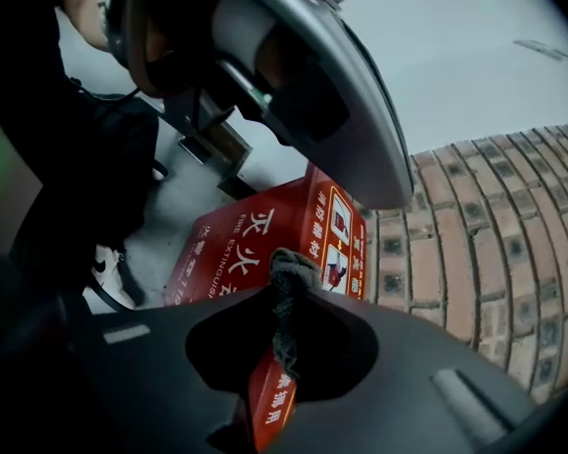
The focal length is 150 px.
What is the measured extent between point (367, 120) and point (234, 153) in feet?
2.551

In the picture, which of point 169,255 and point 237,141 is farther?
point 237,141

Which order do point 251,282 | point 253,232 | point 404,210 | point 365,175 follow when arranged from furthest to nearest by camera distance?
point 404,210 > point 253,232 > point 251,282 > point 365,175

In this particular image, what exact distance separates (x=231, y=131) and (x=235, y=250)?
60.6cm

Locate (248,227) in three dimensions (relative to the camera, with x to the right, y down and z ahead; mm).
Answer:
(-60, 1, 245)

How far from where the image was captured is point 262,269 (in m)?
0.172

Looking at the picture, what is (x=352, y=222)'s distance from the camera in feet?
0.813

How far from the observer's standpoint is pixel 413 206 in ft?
0.829

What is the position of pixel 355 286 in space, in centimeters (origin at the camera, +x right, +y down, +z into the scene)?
(11.4, 9.8, 22.0)

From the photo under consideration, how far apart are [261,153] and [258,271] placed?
60.4 centimetres

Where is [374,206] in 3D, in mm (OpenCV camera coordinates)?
(53, -11, 77)

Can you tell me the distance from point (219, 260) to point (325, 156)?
257mm

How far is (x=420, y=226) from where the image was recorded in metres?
0.229

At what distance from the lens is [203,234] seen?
40.6 centimetres

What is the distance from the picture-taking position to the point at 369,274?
26.4 centimetres

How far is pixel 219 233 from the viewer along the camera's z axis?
12.65 inches

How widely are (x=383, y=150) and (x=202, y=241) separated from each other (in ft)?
1.413

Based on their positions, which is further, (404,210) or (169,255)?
(169,255)

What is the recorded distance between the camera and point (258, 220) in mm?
232

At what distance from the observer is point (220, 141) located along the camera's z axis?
62.9 cm

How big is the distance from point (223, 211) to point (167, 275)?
395 millimetres

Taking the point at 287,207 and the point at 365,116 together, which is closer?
the point at 365,116

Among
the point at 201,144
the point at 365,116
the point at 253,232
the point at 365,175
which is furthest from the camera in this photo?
the point at 201,144
